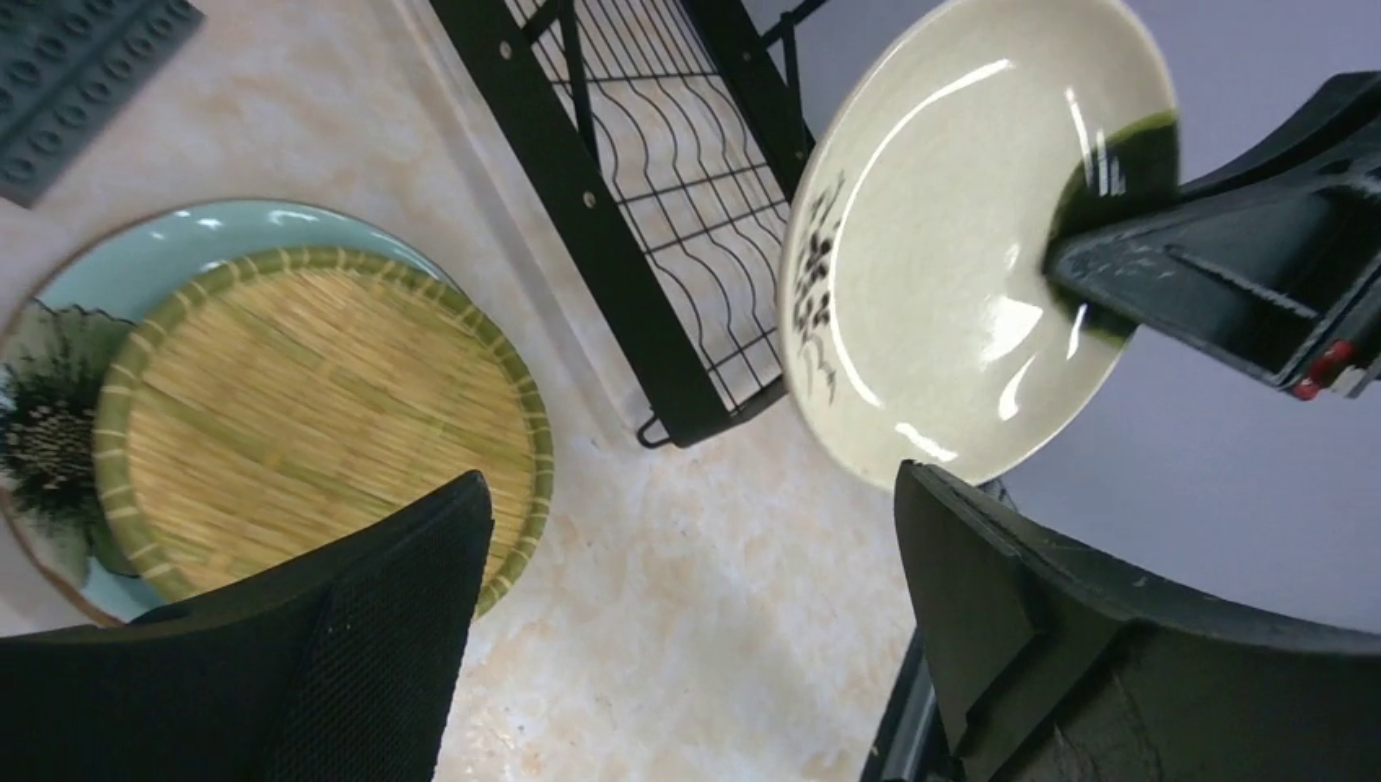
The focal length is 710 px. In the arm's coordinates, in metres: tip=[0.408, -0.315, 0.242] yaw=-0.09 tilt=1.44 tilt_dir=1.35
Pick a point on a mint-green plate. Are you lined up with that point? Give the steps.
Mint-green plate: pixel (69, 326)
Where the gripper would land if lowered vertically: (342, 632)
Gap right in the picture ~ -0.124 m
Gap up in the picture ~ 0.084 m
Picture right, in the arm's axes = (cos(yaw), sin(yaw)) = (cos(-0.09), sin(-0.09)) = (0.996, -0.090)
Picture up, in the arm's axes = (-sin(yaw), cos(yaw)) = (0.090, 0.996)
Move = gap right * picture right + gap up * picture up = -0.124 * (0.996, -0.090) + 0.084 * (0.090, 0.996) = (-0.116, 0.095) m
New position = tip + move = (0.408, -0.315) + (-0.116, 0.095) = (0.292, -0.220) m
Distance to move = sqrt((-0.116)**2 + 0.095**2) = 0.150 m
Lined up (within 0.02 m)? 0.150 >= 0.02, so no
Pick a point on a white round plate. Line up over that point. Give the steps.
White round plate: pixel (999, 142)
Where the gripper would land if lowered vertically: (342, 632)
Gap right in the picture ~ 0.069 m
Gap up in the picture ~ 0.111 m
Picture right, in the arm's axes = (cos(yaw), sin(yaw)) = (cos(-0.09), sin(-0.09)) = (0.996, -0.090)
Picture up, in the arm's axes = (-sin(yaw), cos(yaw)) = (0.090, 0.996)
Move = gap right * picture right + gap up * picture up = 0.069 * (0.996, -0.090) + 0.111 * (0.090, 0.996) = (0.079, 0.104) m
New position = tip + move = (0.408, -0.315) + (0.079, 0.104) = (0.487, -0.211) m
Distance to move = sqrt(0.079**2 + 0.104**2) = 0.131 m
Already lined up (within 0.02 m)? 0.131 >= 0.02, so no
